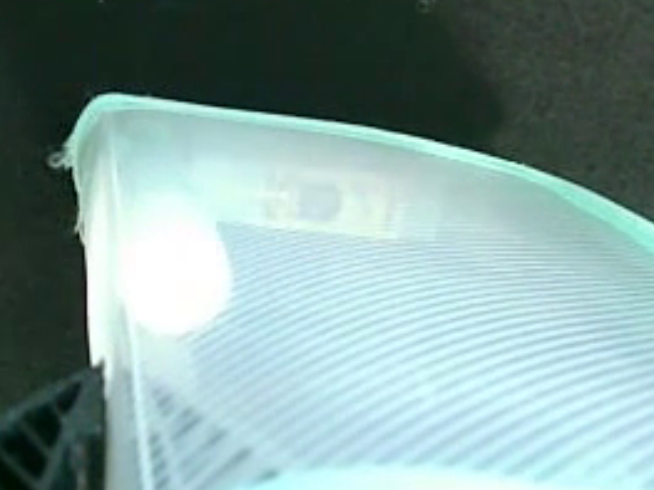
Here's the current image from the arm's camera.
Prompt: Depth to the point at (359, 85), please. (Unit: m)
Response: That's 0.237 metres.

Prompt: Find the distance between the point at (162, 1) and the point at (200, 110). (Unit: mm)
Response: It's about 23 millimetres.

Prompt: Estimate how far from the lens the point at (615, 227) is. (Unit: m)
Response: 0.254 metres or so.

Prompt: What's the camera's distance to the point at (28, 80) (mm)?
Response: 220 millimetres.

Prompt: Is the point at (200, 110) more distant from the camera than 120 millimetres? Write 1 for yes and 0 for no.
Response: 1

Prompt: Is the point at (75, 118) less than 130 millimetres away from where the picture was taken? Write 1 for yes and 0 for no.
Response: 0

